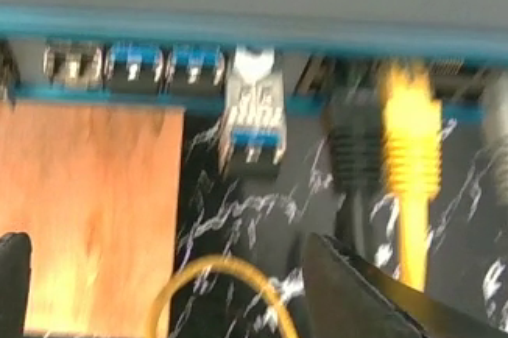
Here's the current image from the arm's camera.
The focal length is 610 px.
1. To reach the black plug seen at (351, 139) from the image centre, should the gripper move towards or away from the image's left edge?
away from
2. Is there more horizontal room between the black plug seen at (351, 139) and the right edge of the photo than between it and the left edge?
no
